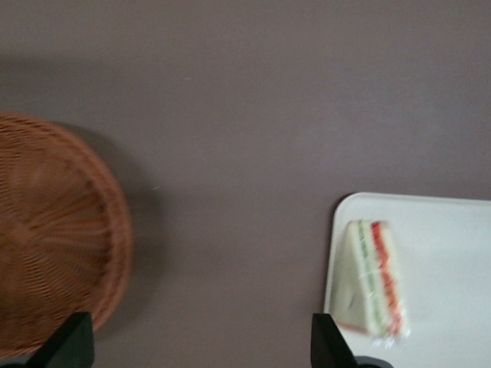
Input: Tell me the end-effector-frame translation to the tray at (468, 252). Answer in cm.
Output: right by 31.9, then down by 6.9, then forward by 30.8
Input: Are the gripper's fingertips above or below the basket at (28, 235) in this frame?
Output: below
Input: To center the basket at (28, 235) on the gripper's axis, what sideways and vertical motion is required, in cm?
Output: left by 24.3, then down by 4.3
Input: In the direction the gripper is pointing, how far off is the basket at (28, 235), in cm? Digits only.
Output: 30.2
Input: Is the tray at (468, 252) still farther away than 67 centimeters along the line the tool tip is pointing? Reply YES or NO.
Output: NO
